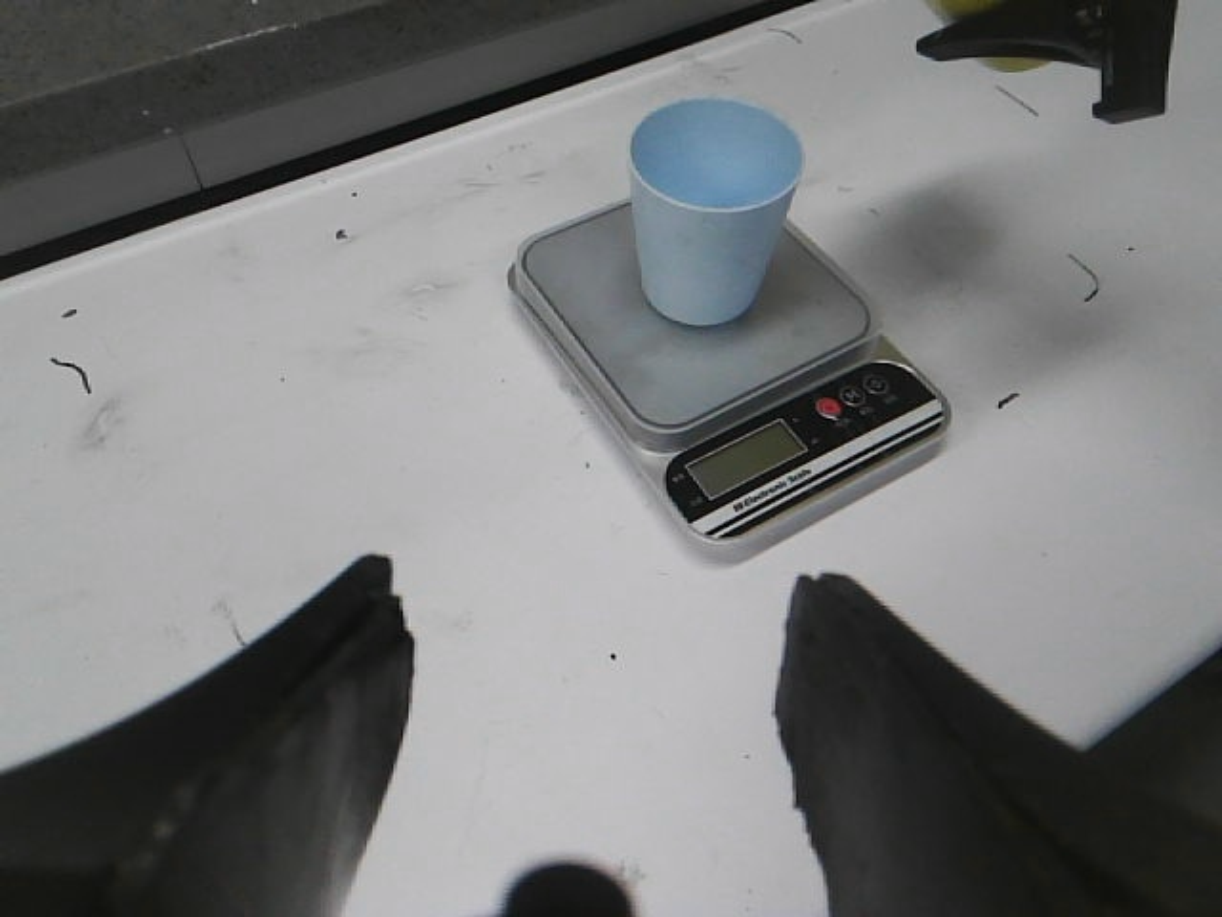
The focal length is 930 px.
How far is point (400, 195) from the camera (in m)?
0.566
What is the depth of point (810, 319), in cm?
45.6
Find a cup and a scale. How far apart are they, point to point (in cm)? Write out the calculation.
Cup: pixel (715, 161), depth ≈ 43.7 cm
Scale: pixel (774, 415), depth ≈ 43.7 cm
Gap across the image ≈ 12.2 cm
Depth gap = 43.7 − 43.7 = 0.0 cm
Total distance = √(gap across the image² + depth gap²) = √(12.2² + 0.0²) = 12.2 cm
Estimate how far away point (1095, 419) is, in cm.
46.6
